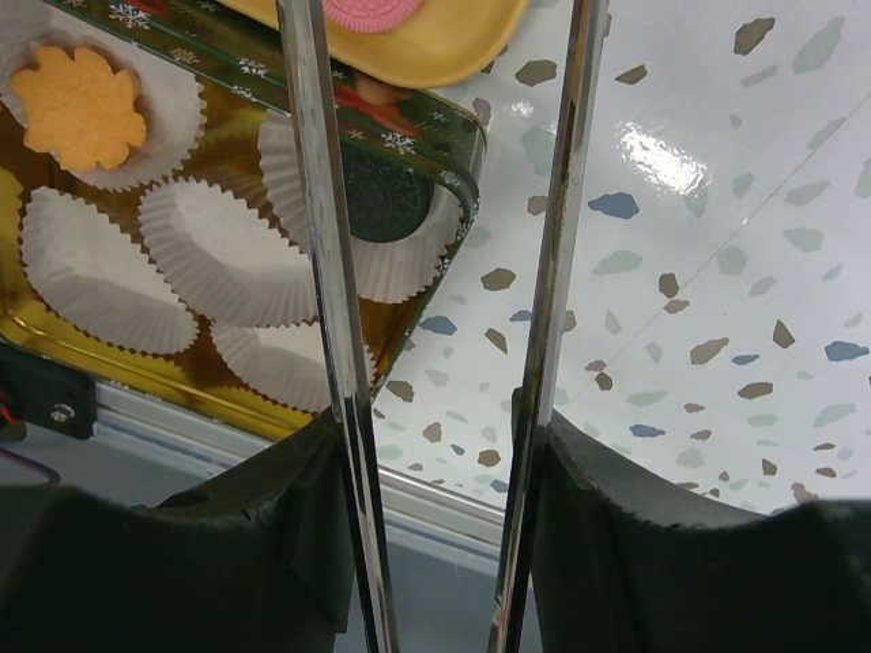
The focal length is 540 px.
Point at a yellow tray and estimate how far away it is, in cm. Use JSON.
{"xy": [452, 37], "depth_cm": 17.7}
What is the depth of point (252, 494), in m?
0.075
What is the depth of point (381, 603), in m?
0.114
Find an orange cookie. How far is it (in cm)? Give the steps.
Location: (83, 119)
Edge pixels: (27, 116), (136, 98)
Span in pixels = sqrt((136 - 27)^2 + (116 - 98)^2) = 110 px
Physical span ≈ 3.9 cm
Depth = focal length * physical span / span in pixels = 540 * 3.9 / 110 = 19.1 cm
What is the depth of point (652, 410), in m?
0.290
